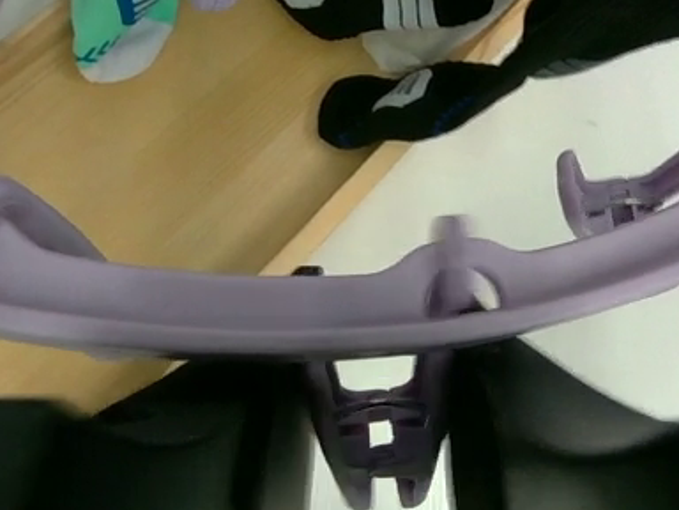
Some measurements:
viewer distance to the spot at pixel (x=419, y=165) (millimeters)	532
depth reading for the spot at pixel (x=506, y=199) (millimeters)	542
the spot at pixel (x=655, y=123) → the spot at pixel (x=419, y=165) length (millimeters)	225
